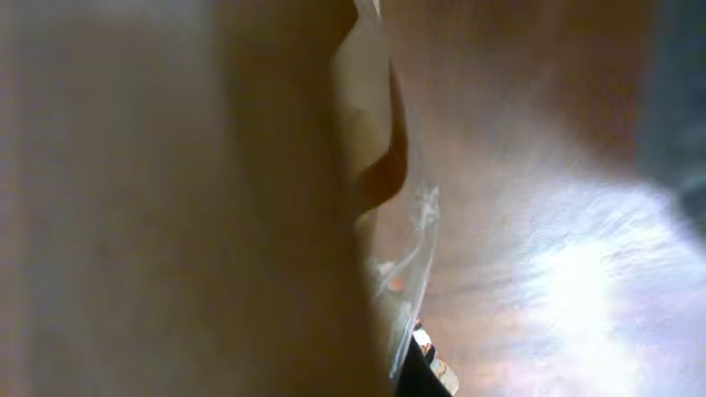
The z-distance from the camera to point (437, 261) is 24 centimeters.
The distance of point (667, 135) from point (605, 18) is about 8 centimeters.
A string stretched from point (404, 169) to point (543, 33) would measure 10 centimeters.
From the viewpoint of this photo, point (404, 169) is 22 centimeters away.
Point (667, 135) lies at roughly 21 centimeters from the camera.
Point (429, 151) appears at a camera distance of 21 centimeters.
In the real scene, point (303, 249) and point (437, 261) are separated by 9 centimeters, point to point.
